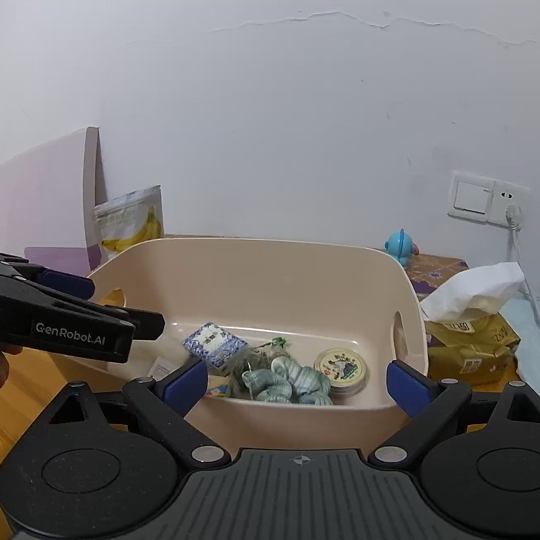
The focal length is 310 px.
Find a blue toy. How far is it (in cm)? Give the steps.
Location: (400, 247)
Opposite edges: (389, 236), (412, 256)
Span in the image = sqrt((412 - 389)^2 + (256 - 236)^2) = 30 px
Actual span ≈ 5.2 cm
Depth = focal length * actual span / span in the image = 310 * 5.2 / 30 = 53.7 cm
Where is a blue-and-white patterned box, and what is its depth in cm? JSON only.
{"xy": [215, 343], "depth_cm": 31.7}
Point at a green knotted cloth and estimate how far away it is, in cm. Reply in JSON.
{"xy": [288, 380], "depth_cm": 21.8}
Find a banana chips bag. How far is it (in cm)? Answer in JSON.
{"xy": [132, 222], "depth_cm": 42.9}
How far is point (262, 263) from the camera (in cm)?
33.2
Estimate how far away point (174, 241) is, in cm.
33.0
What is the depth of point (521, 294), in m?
0.451
